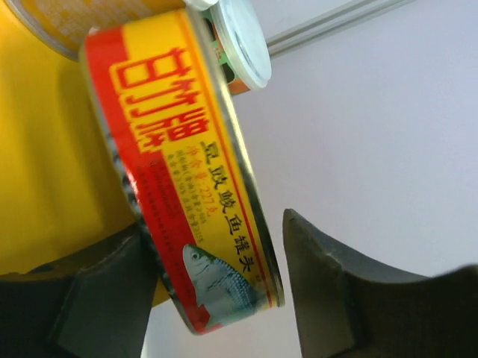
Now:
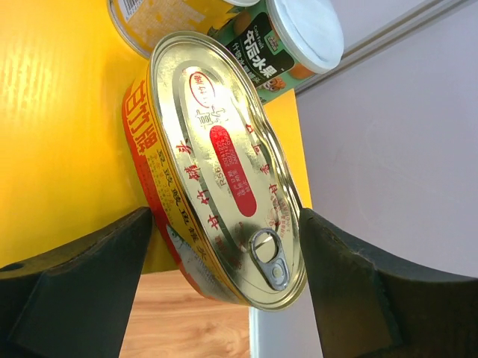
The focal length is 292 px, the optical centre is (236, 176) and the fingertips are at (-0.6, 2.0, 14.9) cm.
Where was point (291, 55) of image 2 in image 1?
[233, 70]
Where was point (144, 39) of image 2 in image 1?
[54, 22]
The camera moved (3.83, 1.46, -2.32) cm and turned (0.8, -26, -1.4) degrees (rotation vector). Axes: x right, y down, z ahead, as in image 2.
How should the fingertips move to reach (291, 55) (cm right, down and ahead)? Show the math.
In image 1: (233, 70)
Lens distortion: small
With the camera's turn undone = (233, 70) rotated by (-0.8, 26, 1.4) degrees = (377, 65)
Parallax in x = 377 - 291 = 86 px
Pixels from centre = 377 - 236 = 141 px
Depth = (focal length × move right - pixels from centre × move ahead) / parallax = (292 × 3.83 - 141 × (-2.32)) / 86 = (1118.36 - (-327.12)) / 86 = 1445.48 / 86 = 16.8 cm
Right of the camera = (x - centre x) × depth / focal length = (291 - 236) × 16.8 / 292 = 3.2 cm
Down from the camera = (y - centre y) × depth / focal length = (55 - 176) × 16.8 / 292 = -7.0 cm
From the fingertips = (right, down, depth) - fingertips = (3.2, -7.0, 16.8) - (-0.6, 2.0, 14.9) = (3.8, -9.0, 1.9) cm
Between the fingers? no
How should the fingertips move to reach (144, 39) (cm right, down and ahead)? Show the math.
In image 1: (54, 22)
Lens distortion: small
With the camera's turn undone = (54, 22) rotated by (-0.8, 26, 1.4) degrees = (209, 47)
Parallax in x = 209 - 144 = 65 px
Pixels from centre = 209 - 236 = -27 px
Depth = (focal length × move right - pixels from centre × move ahead) / parallax = (292 × 3.83 - (-27) × (-2.32)) / 65 = (1118.36 - 62.64) / 65 = 1055.72 / 65 = 16.2 cm
Right of the camera ≈ -5.2 cm
Down from the camera ≈ -7.8 cm
From the fingertips = (right, down, depth) - fingertips = (-5.2, -7.8, 16.2) - (-0.6, 2.0, 14.9) = (-4.6, -9.8, 1.3) cm
Between the fingers? no
